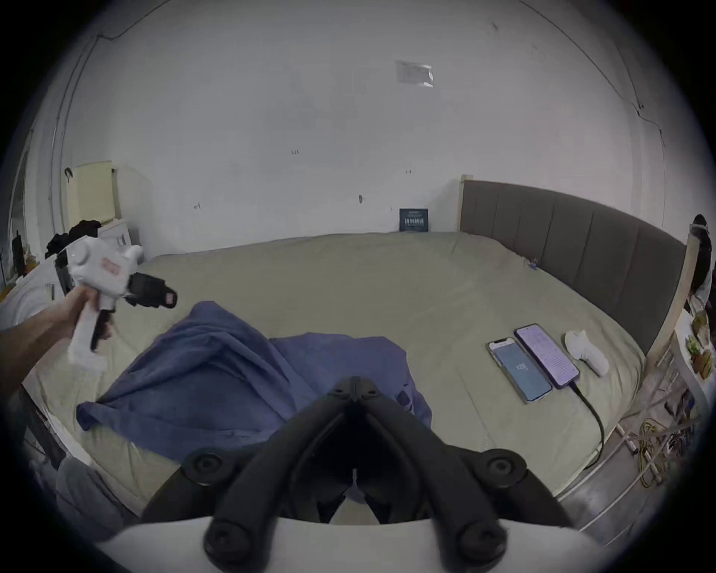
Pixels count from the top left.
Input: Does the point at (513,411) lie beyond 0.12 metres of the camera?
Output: yes
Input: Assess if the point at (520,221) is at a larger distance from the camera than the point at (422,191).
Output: no
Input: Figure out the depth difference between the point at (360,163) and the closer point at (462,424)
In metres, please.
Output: 0.782 metres
